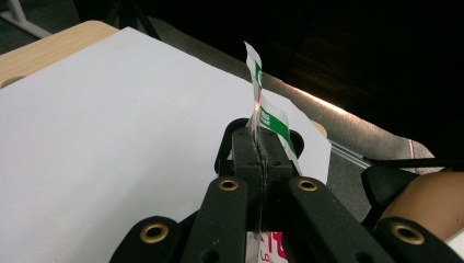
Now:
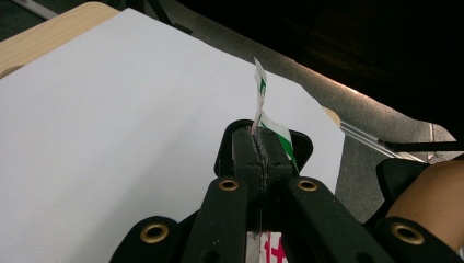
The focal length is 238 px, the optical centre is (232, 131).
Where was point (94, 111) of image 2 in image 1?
[94, 119]
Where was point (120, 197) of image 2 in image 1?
[119, 201]
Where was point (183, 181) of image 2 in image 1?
[180, 185]
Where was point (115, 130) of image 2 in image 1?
[114, 138]
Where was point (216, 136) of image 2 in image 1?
[211, 144]
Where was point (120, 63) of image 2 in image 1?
[120, 75]
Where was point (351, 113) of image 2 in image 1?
[337, 131]
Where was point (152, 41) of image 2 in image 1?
[150, 56]
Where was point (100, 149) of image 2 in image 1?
[99, 155]
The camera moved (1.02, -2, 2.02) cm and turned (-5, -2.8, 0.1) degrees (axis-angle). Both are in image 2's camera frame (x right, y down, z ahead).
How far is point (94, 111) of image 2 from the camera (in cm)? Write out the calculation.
Match in image 1: (94, 119)
Lens distortion: small
Corrected for the turn = (94, 119) rotated by (5, 2.8, -0.1) degrees = (108, 99)
Parallax in x = 108 - 94 = 14 px
Pixels from centre = 108 - 232 = -124 px
Depth = (focal length × move right - pixels from centre × move ahead) / parallax = (238 × 1.02 - (-124) × 2.02) / 14 = (242.76 - (-250.48)) / 14 = 493.24 / 14 = 35.2 cm
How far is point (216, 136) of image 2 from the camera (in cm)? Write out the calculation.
Match in image 1: (211, 144)
Lens distortion: small
Corrected for the turn = (211, 144) rotated by (5, 2.8, -0.1) degrees = (223, 123)
Parallax in y = 123 - 136 = -13 px
Pixels from centre = 123 - 131 = -8 px
Depth = (focal length × move down - pixels from centre × move ahead) / parallax = (238 × (-2) - (-8) × 2.02) / (-13) = (-476 - (-16.16)) / (-13) = -459.84 / (-13) = 35.4 cm
